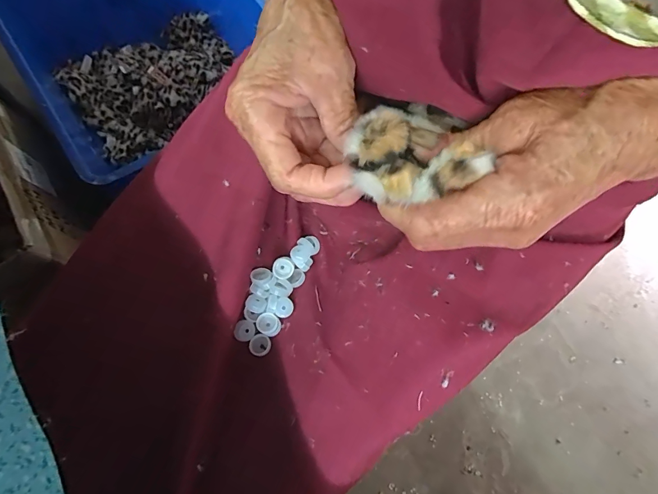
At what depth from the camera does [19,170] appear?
0.588 meters

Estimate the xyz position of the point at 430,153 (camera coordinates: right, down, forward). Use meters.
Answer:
(0.053, -0.049, 0.193)

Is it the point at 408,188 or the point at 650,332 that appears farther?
the point at 650,332

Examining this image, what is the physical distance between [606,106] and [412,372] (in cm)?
17.9

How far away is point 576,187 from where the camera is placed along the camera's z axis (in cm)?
16.2

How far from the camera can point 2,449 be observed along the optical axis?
120 mm

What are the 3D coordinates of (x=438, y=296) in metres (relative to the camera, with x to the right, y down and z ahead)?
(0.078, 0.035, 0.265)

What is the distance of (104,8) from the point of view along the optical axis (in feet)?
3.170

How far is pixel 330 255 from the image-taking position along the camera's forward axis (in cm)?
31.3

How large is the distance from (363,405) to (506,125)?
0.185 metres

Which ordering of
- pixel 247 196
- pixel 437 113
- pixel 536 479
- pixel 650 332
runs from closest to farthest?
pixel 437 113, pixel 247 196, pixel 536 479, pixel 650 332

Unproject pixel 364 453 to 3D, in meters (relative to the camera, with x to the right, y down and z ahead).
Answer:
(0.023, 0.134, 0.241)

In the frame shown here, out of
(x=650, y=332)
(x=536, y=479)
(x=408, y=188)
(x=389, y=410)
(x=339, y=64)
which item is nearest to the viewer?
(x=408, y=188)

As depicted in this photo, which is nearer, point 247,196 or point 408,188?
point 408,188

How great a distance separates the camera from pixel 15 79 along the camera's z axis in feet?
3.599

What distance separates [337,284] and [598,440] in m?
0.949

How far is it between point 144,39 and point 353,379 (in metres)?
1.153

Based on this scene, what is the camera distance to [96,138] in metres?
0.928

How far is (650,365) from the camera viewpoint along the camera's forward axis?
0.952 meters

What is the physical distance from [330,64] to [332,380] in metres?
0.194

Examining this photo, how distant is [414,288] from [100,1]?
1.150 m

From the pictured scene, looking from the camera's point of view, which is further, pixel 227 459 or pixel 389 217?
pixel 227 459

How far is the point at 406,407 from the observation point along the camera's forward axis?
9.60 inches
